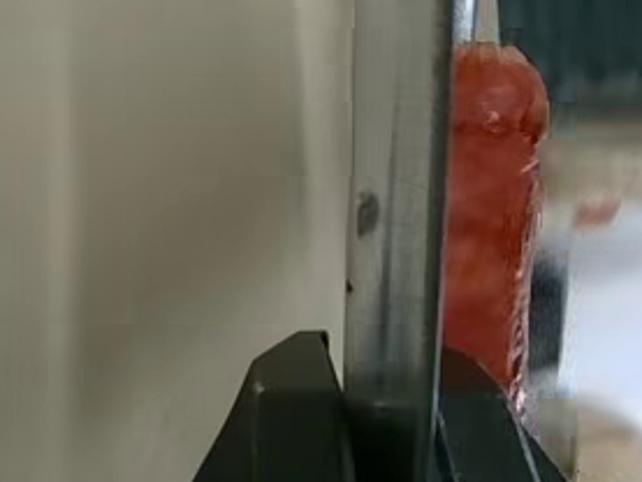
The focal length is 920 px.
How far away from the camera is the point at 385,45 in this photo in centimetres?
7.0

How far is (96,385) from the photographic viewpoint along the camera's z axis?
135 mm

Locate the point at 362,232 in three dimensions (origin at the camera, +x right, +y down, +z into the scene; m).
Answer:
(0.003, -0.001, 0.069)

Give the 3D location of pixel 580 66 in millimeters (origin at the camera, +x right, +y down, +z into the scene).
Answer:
(124, -83, 447)

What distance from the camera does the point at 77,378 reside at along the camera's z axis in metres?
0.131

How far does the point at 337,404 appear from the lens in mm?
71

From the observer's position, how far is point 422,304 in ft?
0.219

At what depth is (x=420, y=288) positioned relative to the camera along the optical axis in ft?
0.219

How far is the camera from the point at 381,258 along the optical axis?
6.8 cm

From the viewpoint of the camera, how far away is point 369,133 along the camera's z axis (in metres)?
0.069

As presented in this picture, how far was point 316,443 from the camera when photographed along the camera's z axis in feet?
0.220

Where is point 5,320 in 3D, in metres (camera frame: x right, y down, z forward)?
(-0.041, 0.011, 0.118)
